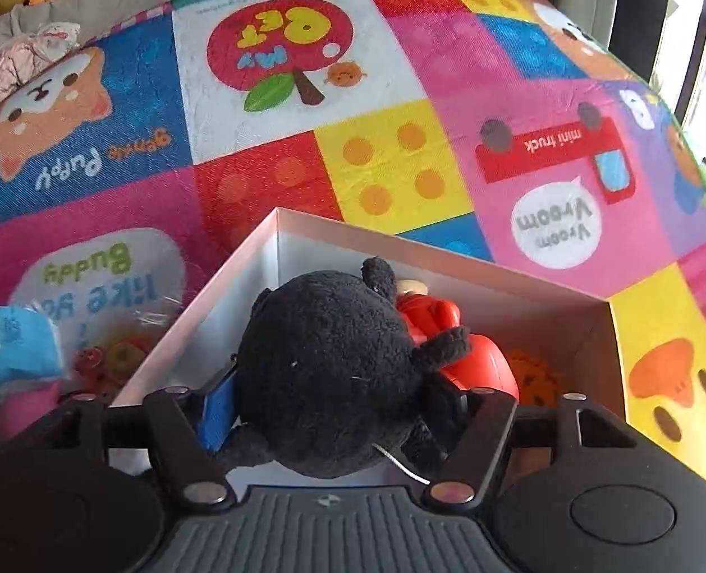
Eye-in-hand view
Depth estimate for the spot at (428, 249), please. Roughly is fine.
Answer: 22 cm.
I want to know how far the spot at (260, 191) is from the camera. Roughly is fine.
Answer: 30 cm.
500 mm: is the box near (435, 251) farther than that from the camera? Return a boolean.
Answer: False
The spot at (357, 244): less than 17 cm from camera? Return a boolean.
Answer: False
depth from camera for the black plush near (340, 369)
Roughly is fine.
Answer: 12 cm.
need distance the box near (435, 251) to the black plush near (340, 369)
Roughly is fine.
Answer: 12 cm.
